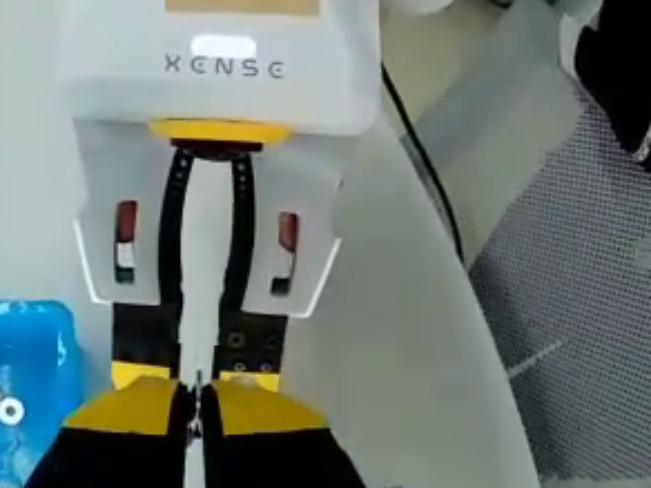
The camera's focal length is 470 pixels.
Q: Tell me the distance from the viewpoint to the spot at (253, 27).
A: 6.8 cm.
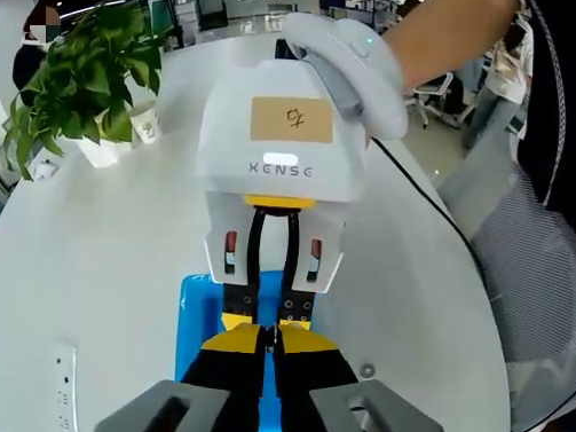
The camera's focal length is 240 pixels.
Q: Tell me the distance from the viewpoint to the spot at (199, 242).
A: 30.5 cm.
